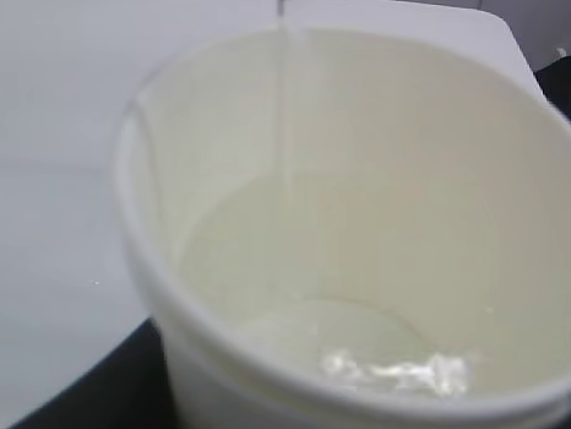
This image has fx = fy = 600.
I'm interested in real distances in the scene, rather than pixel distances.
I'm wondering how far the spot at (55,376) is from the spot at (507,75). They're about 38.7 centimeters apart.
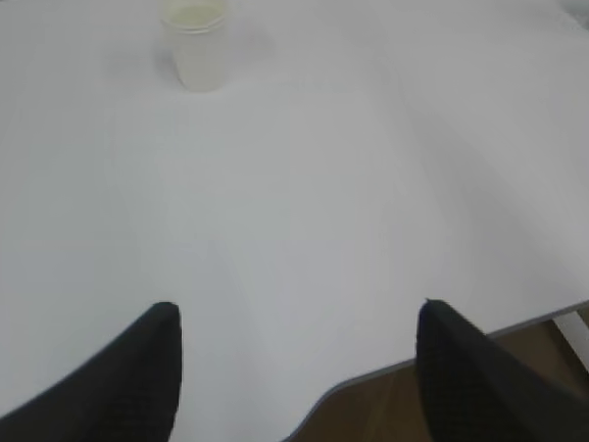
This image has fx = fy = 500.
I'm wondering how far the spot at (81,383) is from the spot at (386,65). They're about 53.2 centimeters apart.
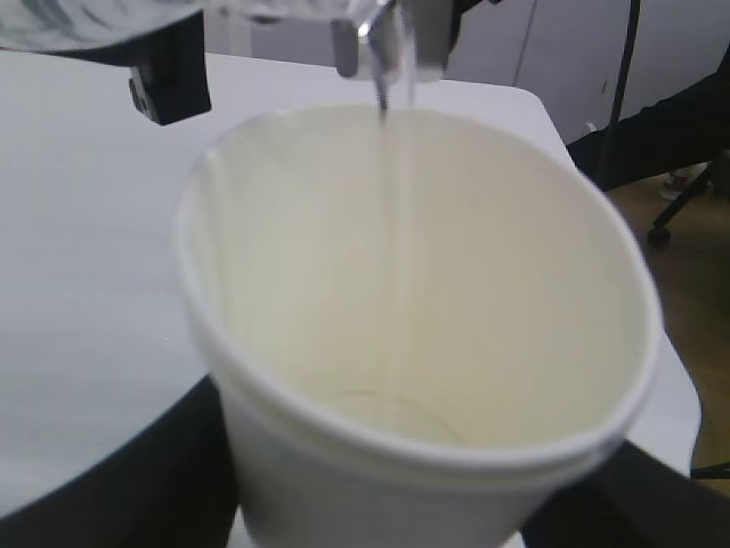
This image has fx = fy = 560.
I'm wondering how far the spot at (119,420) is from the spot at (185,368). They're about 3.4 centimeters apart.
